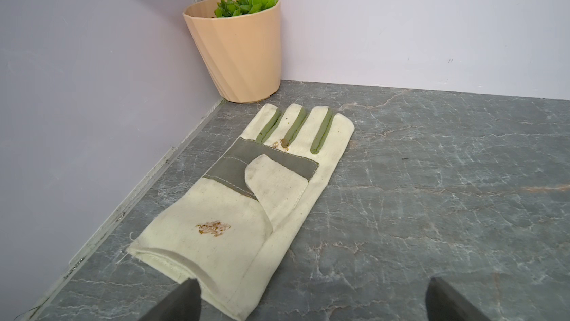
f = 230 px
The horizontal offset in the image from the tool tip to the work glove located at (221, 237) is 8 centimeters left.
